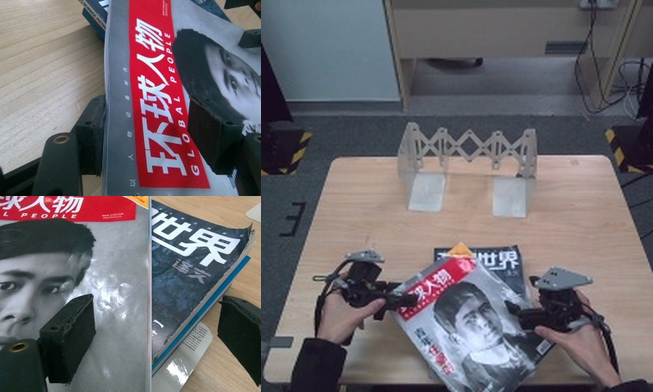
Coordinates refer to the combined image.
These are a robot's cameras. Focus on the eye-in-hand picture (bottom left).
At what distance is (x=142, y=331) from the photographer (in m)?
0.090

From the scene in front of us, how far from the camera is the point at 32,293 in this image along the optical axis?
11.5 cm

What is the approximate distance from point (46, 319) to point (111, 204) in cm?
13.1

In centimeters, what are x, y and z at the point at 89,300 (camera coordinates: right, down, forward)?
(-1.9, 0.3, 8.2)

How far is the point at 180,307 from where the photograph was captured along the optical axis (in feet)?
0.361

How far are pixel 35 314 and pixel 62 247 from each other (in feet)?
0.211

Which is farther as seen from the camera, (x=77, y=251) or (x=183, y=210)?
(x=183, y=210)

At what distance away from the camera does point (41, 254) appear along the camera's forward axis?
0.468ft

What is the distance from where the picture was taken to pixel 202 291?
0.375 feet

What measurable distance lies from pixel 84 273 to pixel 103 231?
53mm

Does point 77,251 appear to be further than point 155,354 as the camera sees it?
Yes

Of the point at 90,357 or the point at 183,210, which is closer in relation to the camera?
the point at 90,357

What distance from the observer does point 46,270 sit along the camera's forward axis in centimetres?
13.0

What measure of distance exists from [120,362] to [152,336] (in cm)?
2.1

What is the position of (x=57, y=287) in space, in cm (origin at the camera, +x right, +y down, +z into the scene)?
(-4.7, -0.4, 11.8)

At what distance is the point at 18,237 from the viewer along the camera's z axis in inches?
6.33

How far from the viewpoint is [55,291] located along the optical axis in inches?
4.53
